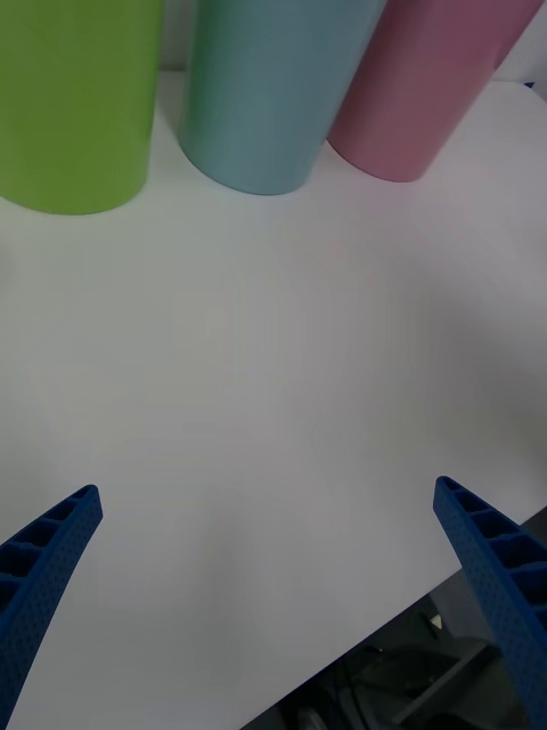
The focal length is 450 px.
what depth is pixel x=370, y=217 at
Use millimetres. A rough figure will do. 505
Which one is more in the foreground, pixel x=528, y=384 or pixel x=148, y=532? pixel x=148, y=532
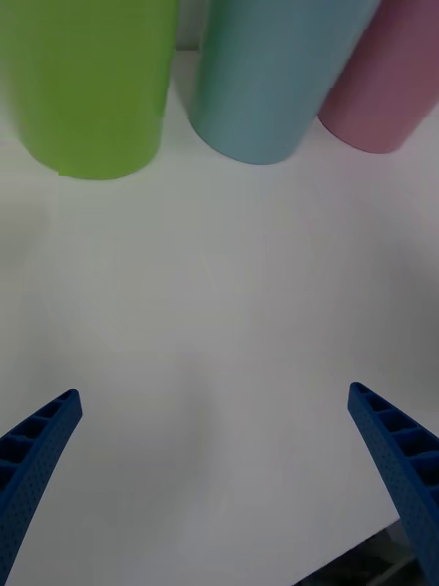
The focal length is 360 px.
what depth is pixel x=359, y=366 at
Use millimetres. A rough figure will do. 341
Which one is more in the foreground, pixel x=317, y=134 or pixel x=389, y=23? pixel x=389, y=23
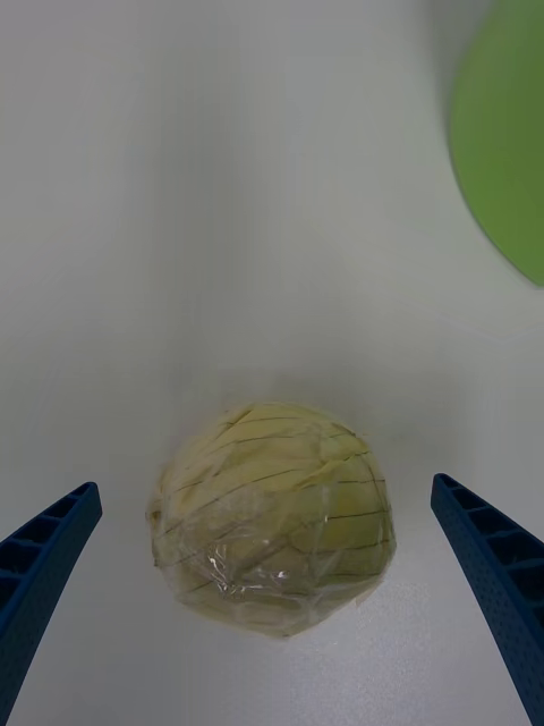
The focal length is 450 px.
what depth is pixel x=275, y=183 at
Use millimetres. A rough figure will do. 183
Which one is more in the foreground, pixel x=285, y=596 or pixel x=177, y=629? pixel x=285, y=596
